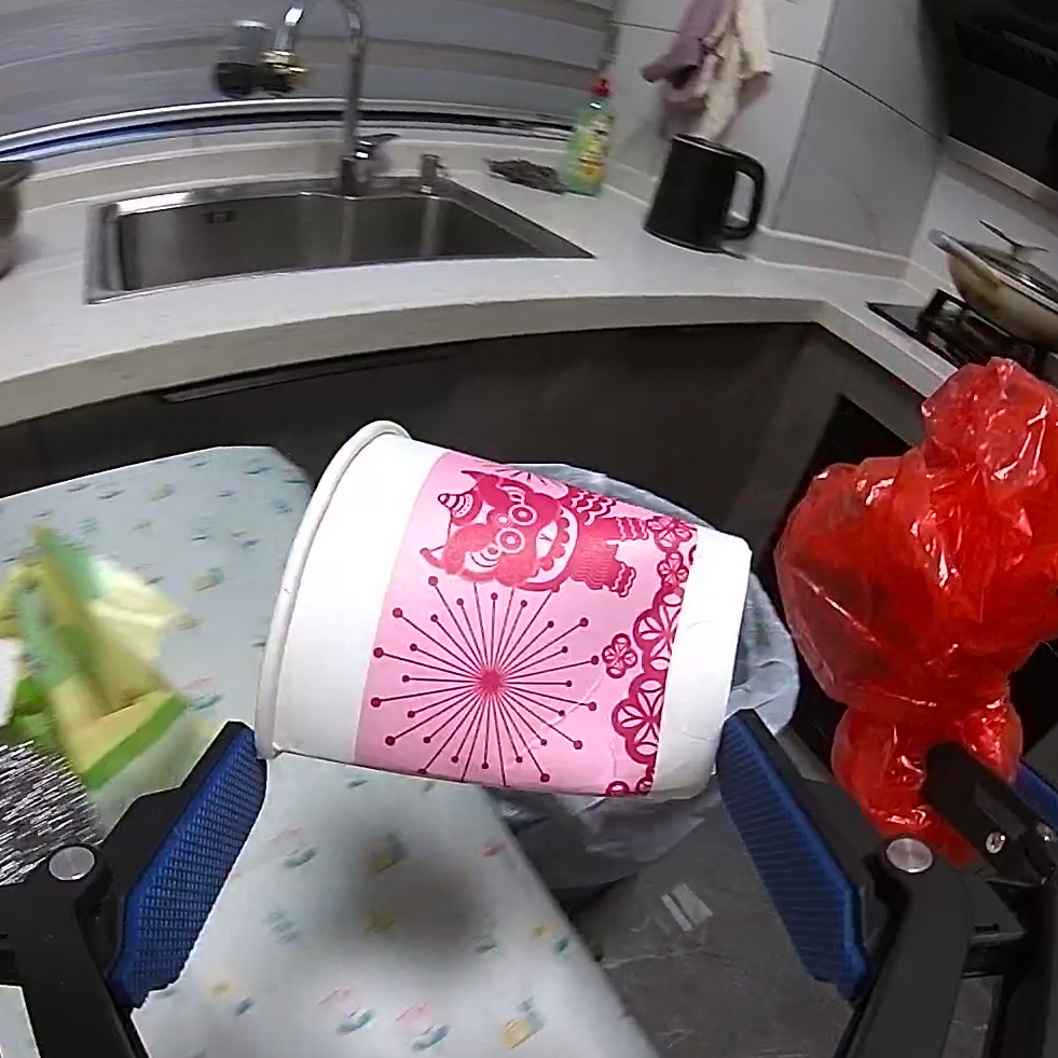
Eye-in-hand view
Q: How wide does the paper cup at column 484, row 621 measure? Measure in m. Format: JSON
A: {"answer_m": 0.059}
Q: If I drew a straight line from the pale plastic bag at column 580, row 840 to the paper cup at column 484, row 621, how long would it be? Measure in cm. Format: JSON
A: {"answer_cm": 26.3}
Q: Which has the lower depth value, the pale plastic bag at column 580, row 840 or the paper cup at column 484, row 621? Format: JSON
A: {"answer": "paper cup"}
